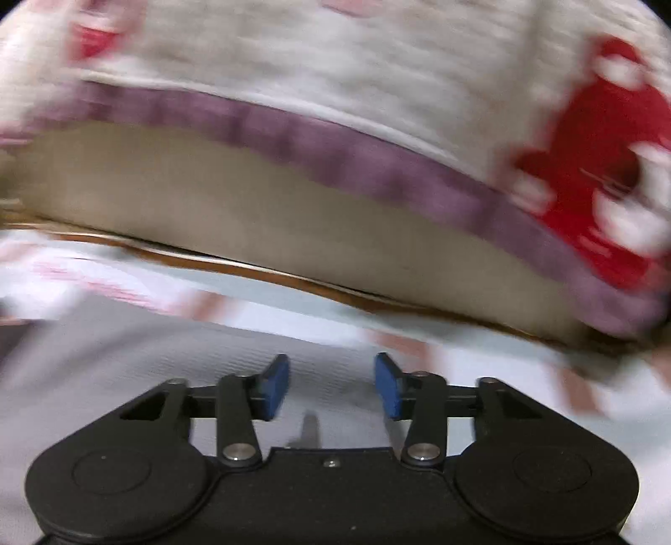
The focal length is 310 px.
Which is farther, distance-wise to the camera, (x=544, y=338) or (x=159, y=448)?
(x=544, y=338)

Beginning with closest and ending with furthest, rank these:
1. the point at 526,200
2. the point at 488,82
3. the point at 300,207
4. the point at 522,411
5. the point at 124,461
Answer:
1. the point at 124,461
2. the point at 522,411
3. the point at 488,82
4. the point at 526,200
5. the point at 300,207

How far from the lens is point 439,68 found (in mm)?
162

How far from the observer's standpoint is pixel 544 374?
251mm

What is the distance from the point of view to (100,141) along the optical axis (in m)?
0.28

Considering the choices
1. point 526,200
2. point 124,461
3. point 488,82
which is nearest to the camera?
point 124,461

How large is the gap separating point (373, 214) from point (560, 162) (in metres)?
0.17

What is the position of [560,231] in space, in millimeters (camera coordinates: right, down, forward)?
(183, -46, 197)

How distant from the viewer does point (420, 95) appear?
0.17m

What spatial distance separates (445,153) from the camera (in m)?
0.18

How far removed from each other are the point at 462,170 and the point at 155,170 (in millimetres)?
305

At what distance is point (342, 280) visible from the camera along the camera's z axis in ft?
1.01

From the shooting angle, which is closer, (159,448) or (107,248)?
(159,448)

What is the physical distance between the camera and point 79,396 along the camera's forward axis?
0.546 feet

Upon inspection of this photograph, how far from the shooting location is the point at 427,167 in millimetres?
182

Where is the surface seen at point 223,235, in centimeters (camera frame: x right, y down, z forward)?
(-11.5, -5.6, 31.5)

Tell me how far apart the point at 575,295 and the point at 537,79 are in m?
0.18

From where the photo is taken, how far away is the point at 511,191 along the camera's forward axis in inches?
7.98

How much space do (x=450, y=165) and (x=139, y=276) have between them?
0.32 m

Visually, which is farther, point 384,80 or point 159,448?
point 384,80

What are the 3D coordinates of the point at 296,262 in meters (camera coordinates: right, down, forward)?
(-0.036, -0.026, 0.311)

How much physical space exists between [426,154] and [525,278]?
16.8cm

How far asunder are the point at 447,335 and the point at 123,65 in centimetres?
43.4
